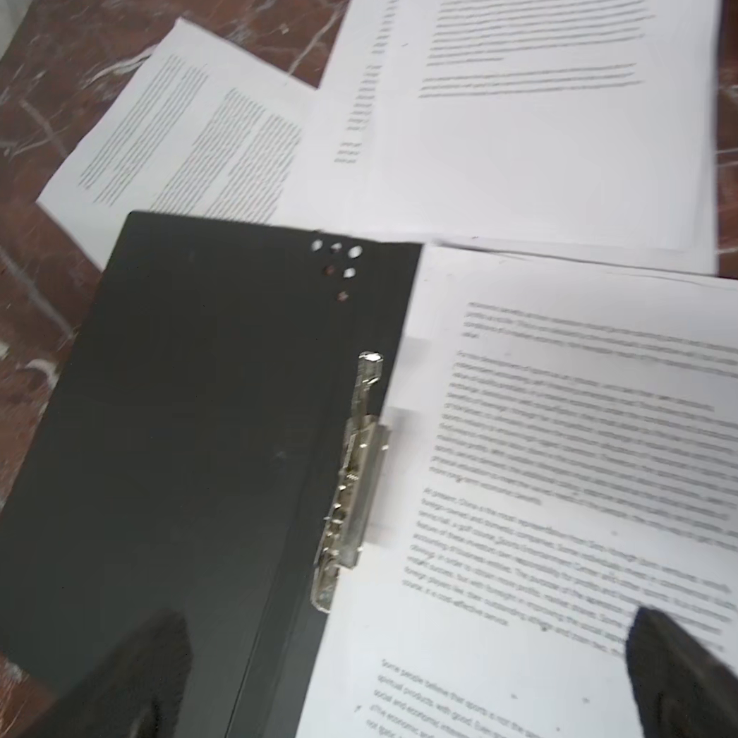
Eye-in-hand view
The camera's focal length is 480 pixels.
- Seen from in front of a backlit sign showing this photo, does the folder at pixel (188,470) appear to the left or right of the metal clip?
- left
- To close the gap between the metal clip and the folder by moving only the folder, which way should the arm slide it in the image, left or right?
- right
